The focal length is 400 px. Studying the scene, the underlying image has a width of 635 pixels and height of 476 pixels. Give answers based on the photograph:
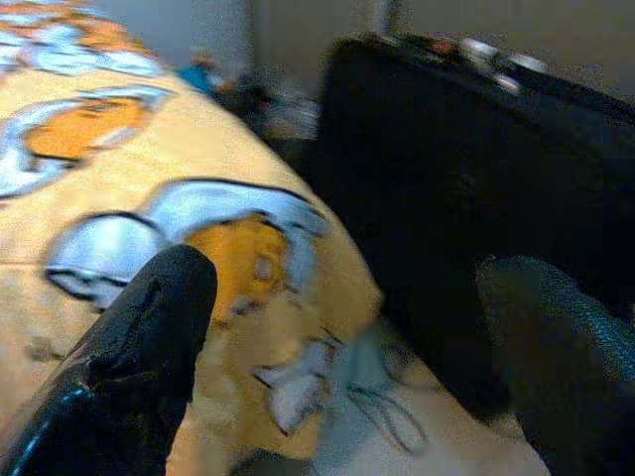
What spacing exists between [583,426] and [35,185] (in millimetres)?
355

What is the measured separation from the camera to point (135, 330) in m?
0.065

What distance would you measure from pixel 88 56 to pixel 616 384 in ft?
2.045

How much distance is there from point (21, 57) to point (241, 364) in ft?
1.577

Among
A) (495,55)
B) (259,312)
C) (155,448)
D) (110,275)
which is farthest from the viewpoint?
(495,55)

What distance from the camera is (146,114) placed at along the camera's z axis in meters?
0.385

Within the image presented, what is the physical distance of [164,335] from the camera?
7.0 cm

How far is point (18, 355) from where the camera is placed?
254 millimetres

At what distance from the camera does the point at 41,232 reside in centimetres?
27.9

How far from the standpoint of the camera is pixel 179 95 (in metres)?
0.424

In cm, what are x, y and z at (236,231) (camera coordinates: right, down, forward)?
(-6.2, -0.2, 31.3)

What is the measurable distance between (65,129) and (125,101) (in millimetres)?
68

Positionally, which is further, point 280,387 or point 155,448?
point 280,387

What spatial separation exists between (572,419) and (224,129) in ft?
1.195

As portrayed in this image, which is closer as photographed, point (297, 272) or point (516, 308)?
point (516, 308)

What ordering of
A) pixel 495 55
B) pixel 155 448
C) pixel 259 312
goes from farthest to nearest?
1. pixel 495 55
2. pixel 259 312
3. pixel 155 448

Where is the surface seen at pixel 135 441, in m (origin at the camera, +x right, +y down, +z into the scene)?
(-0.028, 0.032, 0.062)

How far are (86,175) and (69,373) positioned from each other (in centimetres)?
30.3

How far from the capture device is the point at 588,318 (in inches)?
2.71

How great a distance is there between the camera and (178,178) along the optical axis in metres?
0.326

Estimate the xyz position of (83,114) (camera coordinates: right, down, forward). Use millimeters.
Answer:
(-218, -113, 376)

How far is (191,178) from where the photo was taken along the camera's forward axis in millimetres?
329

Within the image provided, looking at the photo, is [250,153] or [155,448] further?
[250,153]
